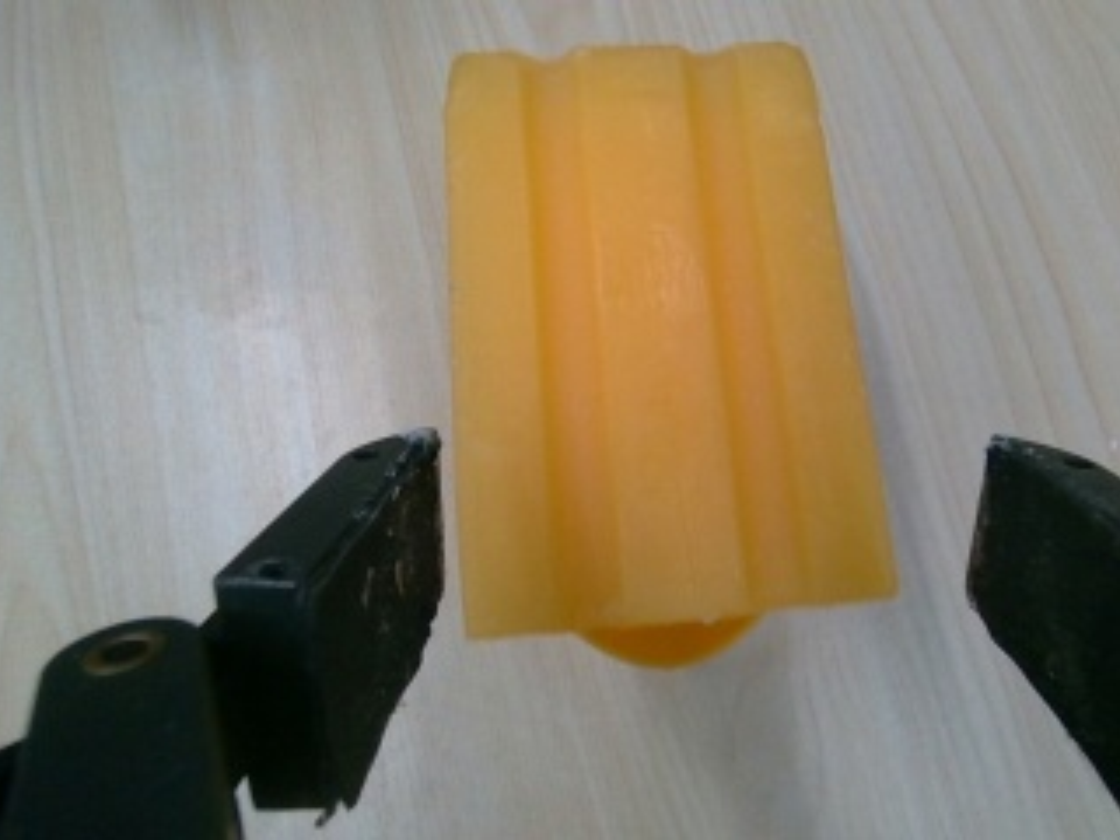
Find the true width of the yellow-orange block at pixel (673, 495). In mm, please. approximately 69 mm
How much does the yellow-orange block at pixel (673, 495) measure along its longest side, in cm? approximately 12 cm
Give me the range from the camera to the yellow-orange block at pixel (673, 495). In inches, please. approximately 5 in
